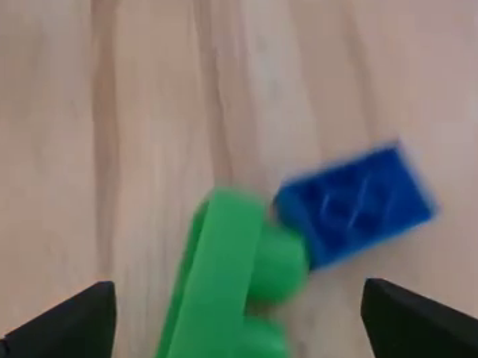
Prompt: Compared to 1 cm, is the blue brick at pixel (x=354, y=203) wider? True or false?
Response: true

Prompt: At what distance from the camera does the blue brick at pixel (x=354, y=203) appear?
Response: 16.8 cm

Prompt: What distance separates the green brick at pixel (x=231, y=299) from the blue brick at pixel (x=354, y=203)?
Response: 6.3 cm

